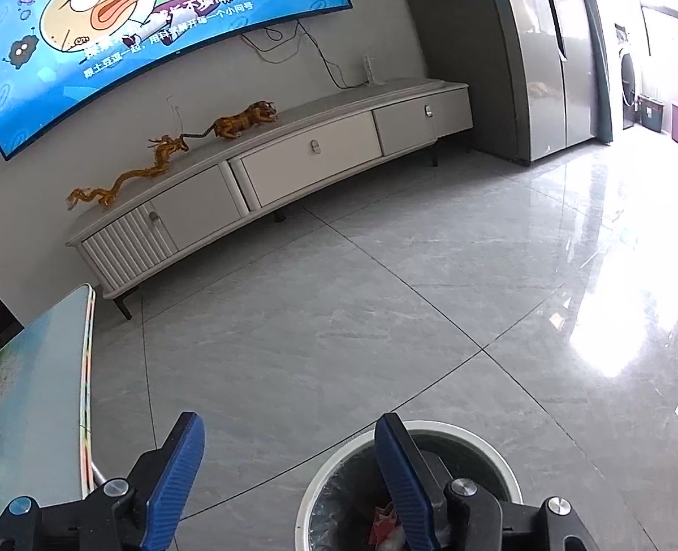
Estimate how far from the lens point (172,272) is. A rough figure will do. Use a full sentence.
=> In camera coordinates, point (172,272) has a depth of 134cm.
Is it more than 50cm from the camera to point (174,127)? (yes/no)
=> yes
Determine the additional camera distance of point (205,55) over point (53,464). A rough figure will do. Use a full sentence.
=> The extra depth of point (205,55) over point (53,464) is 93cm.
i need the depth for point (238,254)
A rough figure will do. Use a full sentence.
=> The camera sees point (238,254) at a depth of 131cm.
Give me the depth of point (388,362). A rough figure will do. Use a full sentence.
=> From the viewpoint of this photo, point (388,362) is 77cm away.
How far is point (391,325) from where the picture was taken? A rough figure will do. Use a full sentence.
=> Point (391,325) sits 86cm from the camera.
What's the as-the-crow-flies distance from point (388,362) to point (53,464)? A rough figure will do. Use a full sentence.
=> The distance of point (388,362) from point (53,464) is about 69cm.
